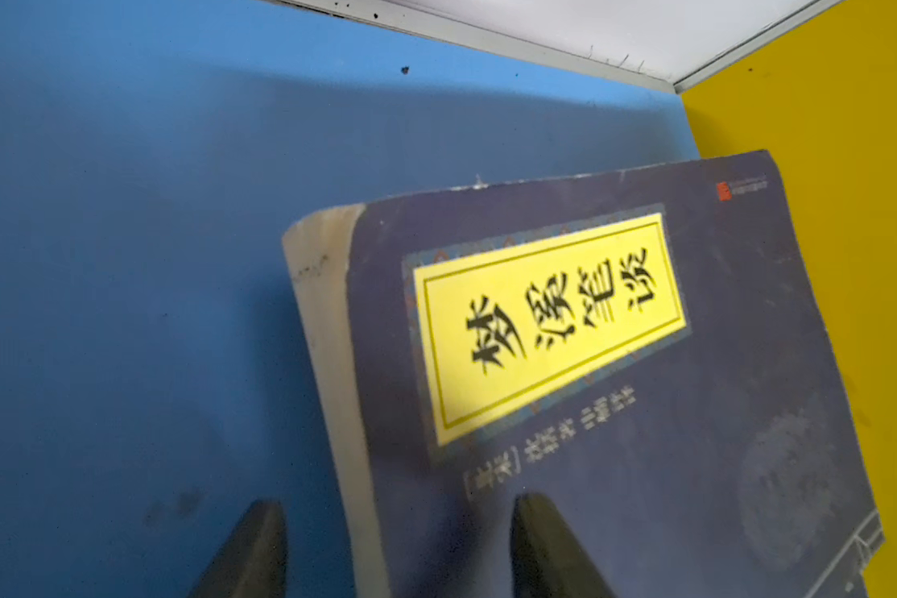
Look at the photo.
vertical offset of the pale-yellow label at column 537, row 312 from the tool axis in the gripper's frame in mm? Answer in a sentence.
The up/down offset of the pale-yellow label at column 537, row 312 from the tool axis, in the gripper's frame, is 25 mm up.

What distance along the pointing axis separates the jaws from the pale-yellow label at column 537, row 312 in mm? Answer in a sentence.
The axial distance from the jaws to the pale-yellow label at column 537, row 312 is 26 mm.

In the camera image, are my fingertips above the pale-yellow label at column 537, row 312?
No.

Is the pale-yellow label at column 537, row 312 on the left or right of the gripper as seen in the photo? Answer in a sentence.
Relative to the gripper, the pale-yellow label at column 537, row 312 is on the right.

